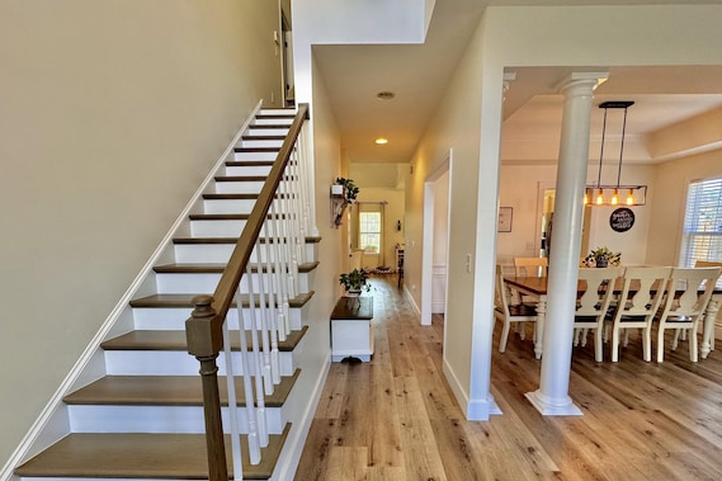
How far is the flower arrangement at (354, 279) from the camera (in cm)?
390.0
